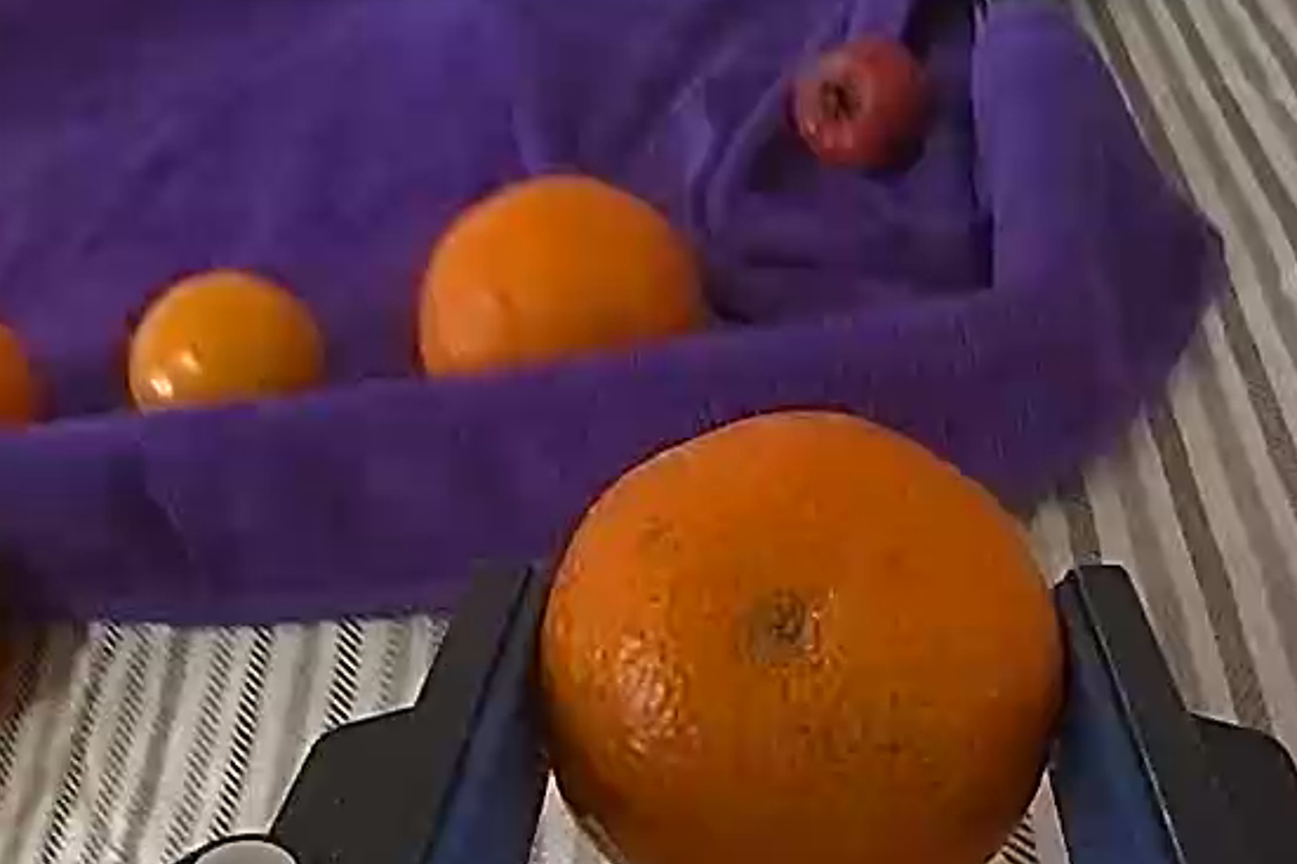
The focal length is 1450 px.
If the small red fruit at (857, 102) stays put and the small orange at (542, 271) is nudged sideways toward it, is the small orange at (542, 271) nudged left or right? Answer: right
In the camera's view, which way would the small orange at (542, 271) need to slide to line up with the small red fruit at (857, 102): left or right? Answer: right
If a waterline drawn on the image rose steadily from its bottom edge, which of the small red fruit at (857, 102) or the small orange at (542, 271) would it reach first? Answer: the small orange
